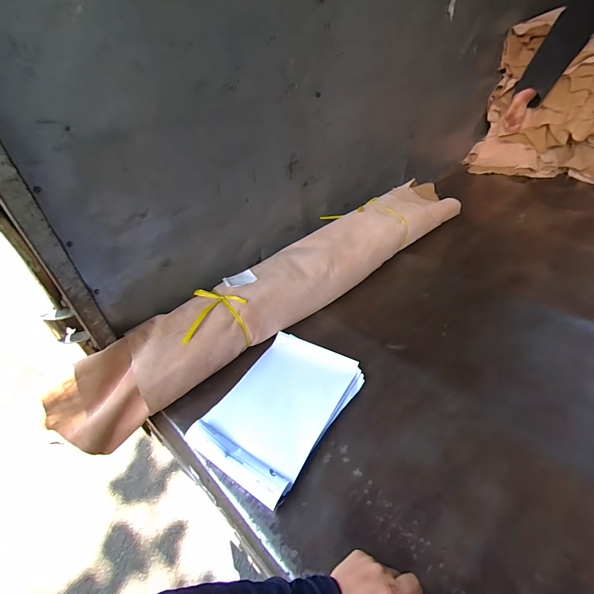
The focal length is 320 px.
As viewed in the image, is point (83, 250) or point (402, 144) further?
point (402, 144)

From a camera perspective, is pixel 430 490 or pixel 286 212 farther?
pixel 286 212

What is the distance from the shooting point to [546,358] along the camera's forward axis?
0.692 m

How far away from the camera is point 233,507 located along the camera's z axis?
51.5 centimetres

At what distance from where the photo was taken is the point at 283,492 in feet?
1.635

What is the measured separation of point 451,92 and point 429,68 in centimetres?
21.3

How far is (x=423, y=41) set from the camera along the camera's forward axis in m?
1.024

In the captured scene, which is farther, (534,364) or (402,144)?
(402,144)

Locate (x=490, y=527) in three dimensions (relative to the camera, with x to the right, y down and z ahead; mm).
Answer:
(288, 343, 479)

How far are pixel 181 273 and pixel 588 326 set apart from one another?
939 mm

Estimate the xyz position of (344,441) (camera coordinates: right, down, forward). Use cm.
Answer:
(8.5, 26.3, 58.3)

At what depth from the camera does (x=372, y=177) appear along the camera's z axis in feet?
3.709

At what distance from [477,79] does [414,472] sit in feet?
5.084

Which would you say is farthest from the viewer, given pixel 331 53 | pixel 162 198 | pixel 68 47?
pixel 331 53

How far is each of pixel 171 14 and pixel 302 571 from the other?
88.1 centimetres

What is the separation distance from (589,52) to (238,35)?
1.452 meters

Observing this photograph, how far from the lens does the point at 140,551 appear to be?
108.9cm

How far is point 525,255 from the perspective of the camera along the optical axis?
100.3 cm

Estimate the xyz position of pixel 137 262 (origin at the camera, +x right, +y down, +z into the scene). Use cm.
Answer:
(-32.8, -7.0, 66.0)

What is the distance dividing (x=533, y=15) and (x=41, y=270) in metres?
1.959

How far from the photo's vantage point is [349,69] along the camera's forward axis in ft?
2.792

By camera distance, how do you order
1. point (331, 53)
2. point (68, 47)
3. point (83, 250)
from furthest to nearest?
point (331, 53) > point (83, 250) > point (68, 47)

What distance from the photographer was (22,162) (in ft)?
1.564
